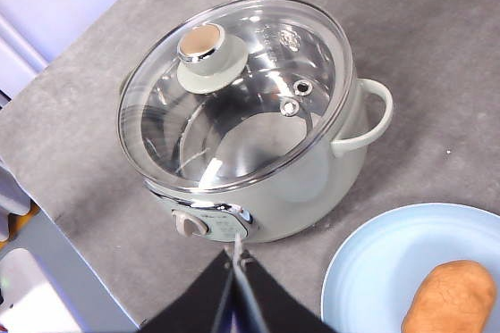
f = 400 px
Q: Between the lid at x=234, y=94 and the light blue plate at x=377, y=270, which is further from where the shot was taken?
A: The lid
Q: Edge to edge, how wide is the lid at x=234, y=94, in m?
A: Approximately 0.234 m
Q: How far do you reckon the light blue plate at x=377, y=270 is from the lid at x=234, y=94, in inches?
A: Approximately 10.1 in
